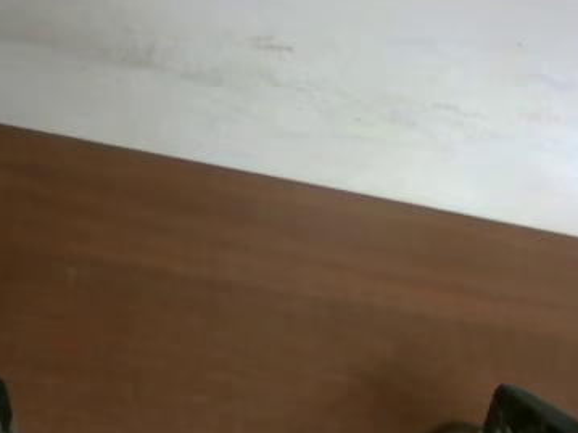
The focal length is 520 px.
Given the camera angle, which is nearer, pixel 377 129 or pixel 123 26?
pixel 123 26

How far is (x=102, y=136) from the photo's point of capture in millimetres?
586

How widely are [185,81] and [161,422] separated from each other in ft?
1.06

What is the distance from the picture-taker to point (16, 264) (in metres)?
0.48

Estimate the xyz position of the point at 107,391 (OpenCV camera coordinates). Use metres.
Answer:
(-0.154, 0.149, 0.431)

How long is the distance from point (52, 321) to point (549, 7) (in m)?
0.51

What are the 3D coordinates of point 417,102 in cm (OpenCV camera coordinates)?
(12.7, -11.4, 53.0)

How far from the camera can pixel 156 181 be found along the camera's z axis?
1.901ft

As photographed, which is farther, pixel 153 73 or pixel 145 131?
pixel 145 131

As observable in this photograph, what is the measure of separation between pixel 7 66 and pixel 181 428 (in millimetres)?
395

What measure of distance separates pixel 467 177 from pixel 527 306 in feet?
0.52

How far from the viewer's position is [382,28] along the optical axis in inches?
18.44

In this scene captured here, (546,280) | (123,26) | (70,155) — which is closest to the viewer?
(123,26)

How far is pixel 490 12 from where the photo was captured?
453mm

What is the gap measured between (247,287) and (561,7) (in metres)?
0.37

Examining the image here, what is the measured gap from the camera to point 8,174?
539 mm

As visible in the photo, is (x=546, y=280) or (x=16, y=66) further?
(x=546, y=280)

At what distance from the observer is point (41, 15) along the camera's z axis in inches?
18.54

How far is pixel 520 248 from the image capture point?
2.124ft

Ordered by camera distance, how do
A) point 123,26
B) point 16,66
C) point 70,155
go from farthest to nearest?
point 70,155, point 16,66, point 123,26

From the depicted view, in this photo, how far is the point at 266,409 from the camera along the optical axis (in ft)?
1.50

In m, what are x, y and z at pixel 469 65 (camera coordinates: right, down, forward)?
(0.166, -0.140, 0.494)

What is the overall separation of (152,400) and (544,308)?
43.8cm
